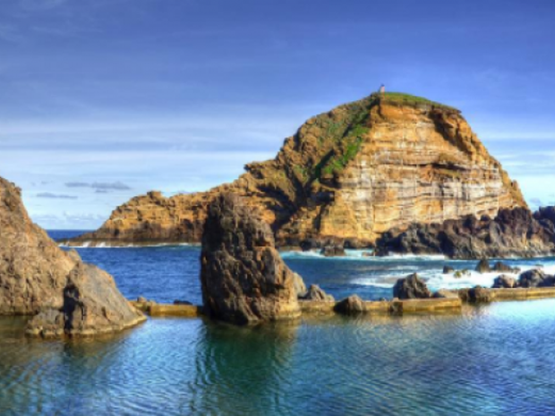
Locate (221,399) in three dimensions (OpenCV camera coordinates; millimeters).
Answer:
(-1591, 5449, 16930)

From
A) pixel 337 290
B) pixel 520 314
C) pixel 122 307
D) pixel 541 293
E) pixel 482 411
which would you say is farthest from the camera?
pixel 337 290

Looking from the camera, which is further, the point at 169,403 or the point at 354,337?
the point at 354,337

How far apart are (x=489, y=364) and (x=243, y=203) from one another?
14.5m

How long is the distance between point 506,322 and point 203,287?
1522 cm

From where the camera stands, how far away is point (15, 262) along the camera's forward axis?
30.6m

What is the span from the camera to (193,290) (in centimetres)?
4959

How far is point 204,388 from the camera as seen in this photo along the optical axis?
17.9 metres

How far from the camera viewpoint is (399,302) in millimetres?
32436

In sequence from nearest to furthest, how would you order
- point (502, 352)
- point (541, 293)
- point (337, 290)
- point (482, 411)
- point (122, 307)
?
point (482, 411) < point (502, 352) < point (122, 307) < point (541, 293) < point (337, 290)

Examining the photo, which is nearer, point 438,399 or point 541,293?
point 438,399

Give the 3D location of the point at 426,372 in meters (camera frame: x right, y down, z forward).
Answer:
(4.89, 5.41, 19.58)

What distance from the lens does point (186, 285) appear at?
53.5 metres

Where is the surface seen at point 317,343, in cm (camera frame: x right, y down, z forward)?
(162, 553, 2419)

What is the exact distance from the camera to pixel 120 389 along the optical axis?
692 inches

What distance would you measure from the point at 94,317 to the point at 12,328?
4.40m

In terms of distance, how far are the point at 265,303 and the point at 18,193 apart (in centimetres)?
1555

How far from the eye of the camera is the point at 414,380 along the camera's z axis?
1863 centimetres

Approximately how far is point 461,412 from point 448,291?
826 inches

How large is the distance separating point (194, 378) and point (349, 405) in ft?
17.7

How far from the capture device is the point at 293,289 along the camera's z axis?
2997 cm

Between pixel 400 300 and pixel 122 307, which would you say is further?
pixel 400 300

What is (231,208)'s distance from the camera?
1184 inches
